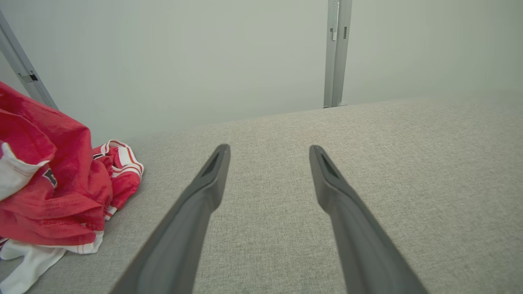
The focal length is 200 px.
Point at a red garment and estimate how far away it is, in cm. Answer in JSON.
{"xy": [53, 212], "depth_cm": 17.5}
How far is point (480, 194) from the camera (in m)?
0.206
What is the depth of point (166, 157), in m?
0.337
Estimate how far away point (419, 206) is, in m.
0.206
